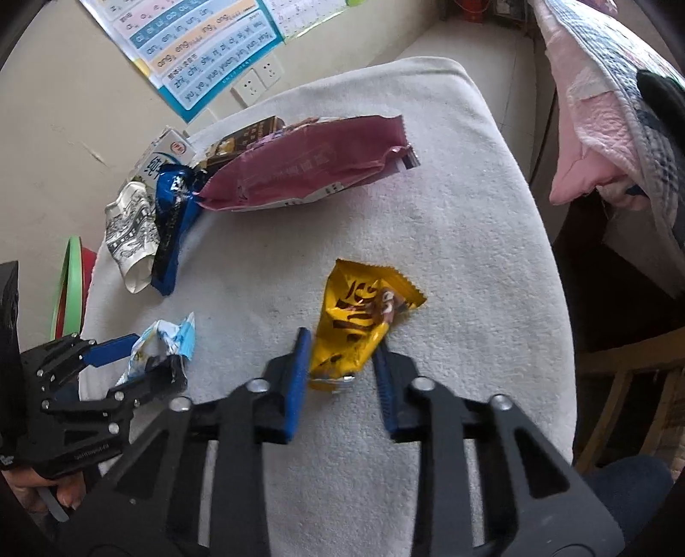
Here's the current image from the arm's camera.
Tell me the distance from the viewpoint to the spot at (230, 265).
~188 mm
Is distance camera to the spot at (199, 357) smaller than 120 mm? Reply YES or NO.
NO
How far is it from the spot at (497, 420) over to the spot at (368, 392)?
~81 mm
Estimate the camera's range to the spot at (159, 261).
~187 mm
Which is the closer of the two, the spot at (368, 392) or the spot at (497, 420)?
The spot at (497, 420)
i need the depth for the spot at (138, 147)
~410 mm
